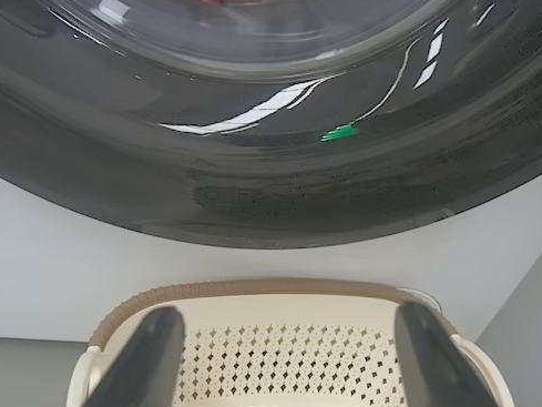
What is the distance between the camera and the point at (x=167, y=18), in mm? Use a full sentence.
The distance between the lens and the point at (x=167, y=18) is 338 millimeters.
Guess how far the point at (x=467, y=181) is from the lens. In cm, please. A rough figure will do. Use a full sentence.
Looking through the camera, the point at (x=467, y=181) is about 32 centimeters away.
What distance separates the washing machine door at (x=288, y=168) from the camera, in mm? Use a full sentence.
The washing machine door at (x=288, y=168) is at a depth of 314 millimeters.
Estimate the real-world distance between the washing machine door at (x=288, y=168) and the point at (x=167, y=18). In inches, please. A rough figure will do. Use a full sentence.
As the crow flies, the washing machine door at (x=288, y=168) to the point at (x=167, y=18) is 5 inches.
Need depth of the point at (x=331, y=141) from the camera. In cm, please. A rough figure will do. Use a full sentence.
The estimated depth of the point at (x=331, y=141) from the camera is 31 centimeters.
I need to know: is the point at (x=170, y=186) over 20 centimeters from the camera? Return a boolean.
True
